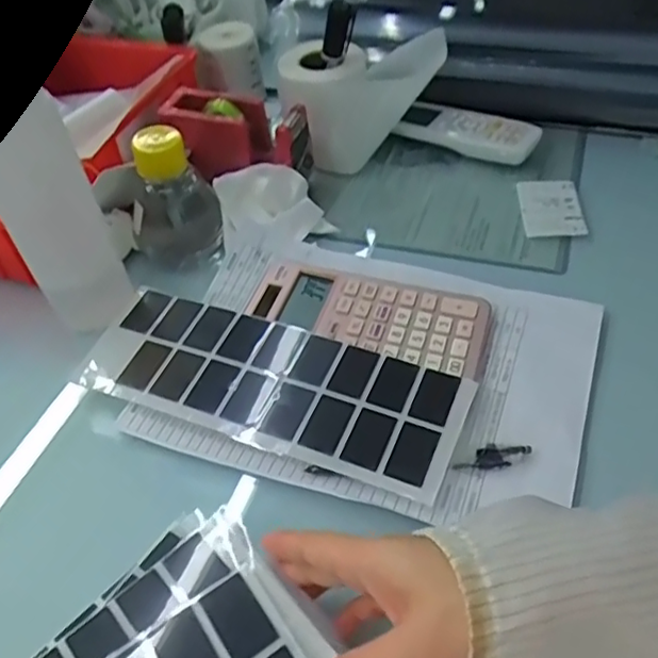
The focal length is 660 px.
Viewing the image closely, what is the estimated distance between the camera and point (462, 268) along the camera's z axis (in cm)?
53.5

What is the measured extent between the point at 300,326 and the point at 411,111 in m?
0.310

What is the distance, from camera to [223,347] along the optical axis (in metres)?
0.473

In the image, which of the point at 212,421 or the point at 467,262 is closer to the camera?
the point at 212,421

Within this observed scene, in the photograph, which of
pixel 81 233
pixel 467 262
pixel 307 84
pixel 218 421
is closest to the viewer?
pixel 218 421

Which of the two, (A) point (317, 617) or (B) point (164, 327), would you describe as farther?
(B) point (164, 327)

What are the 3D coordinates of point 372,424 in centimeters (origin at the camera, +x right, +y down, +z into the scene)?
(2.8, 6.1, 42.6)

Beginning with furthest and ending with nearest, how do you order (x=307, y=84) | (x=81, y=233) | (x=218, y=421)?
1. (x=307, y=84)
2. (x=81, y=233)
3. (x=218, y=421)

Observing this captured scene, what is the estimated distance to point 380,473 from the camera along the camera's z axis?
402 mm

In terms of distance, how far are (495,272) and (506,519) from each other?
0.281 meters

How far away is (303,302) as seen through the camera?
19.96 inches

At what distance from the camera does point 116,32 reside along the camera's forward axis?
70.1 cm

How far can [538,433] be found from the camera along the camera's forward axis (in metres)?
0.421

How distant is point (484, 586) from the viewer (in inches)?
9.93

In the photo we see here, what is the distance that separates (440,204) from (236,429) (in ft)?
1.015

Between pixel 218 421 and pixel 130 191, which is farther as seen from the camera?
pixel 130 191

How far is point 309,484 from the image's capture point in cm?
41.1

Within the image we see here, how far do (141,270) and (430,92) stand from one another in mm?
336

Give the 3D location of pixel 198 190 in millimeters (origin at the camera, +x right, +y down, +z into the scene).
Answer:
(-110, -117, 556)

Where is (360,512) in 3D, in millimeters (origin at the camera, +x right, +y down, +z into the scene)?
(19, 111, 399)

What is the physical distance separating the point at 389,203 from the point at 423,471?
0.982 ft

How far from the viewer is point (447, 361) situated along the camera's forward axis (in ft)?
1.492

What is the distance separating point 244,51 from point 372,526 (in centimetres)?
51.4
